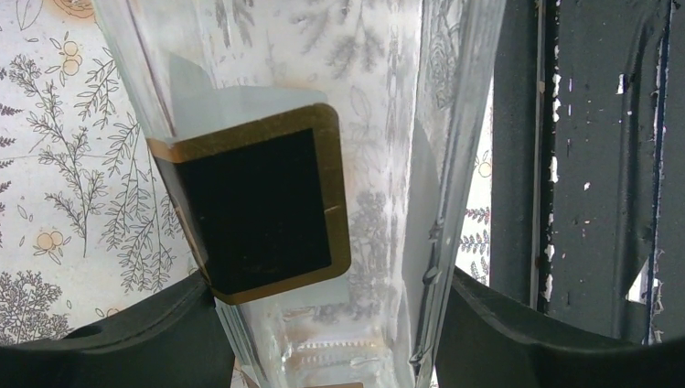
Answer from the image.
[INFO] depth at the point at (109, 116): 231 millimeters
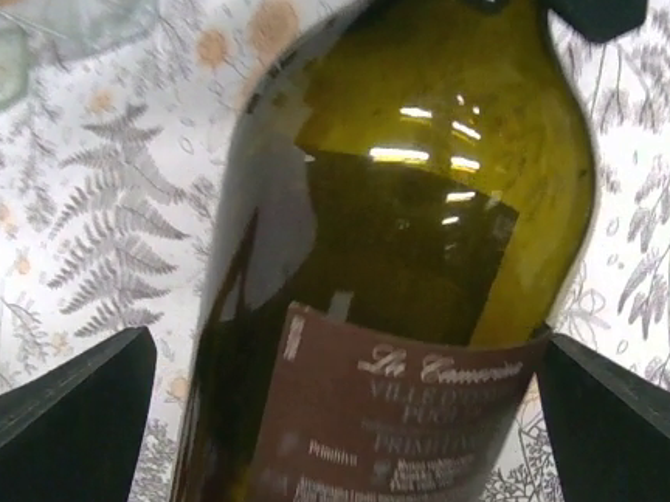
[INFO] depth at the point at (659, 20): 267 millimeters
